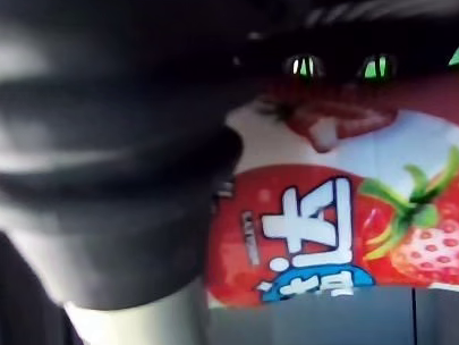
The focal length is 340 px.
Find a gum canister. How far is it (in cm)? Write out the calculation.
Pixel: (451, 210)
Opposite edges: (398, 82), (404, 285)
Apparent size = sqrt((404 - 398)^2 + (285 - 82)^2) = 203 px
Actual size: about 4.7 cm
Distance from the camera = focal length * actual size / apparent size = 340 * 4.7 / 203 = 7.9 cm
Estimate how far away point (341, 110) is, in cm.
7.7
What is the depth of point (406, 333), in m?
0.24
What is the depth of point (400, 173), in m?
0.07
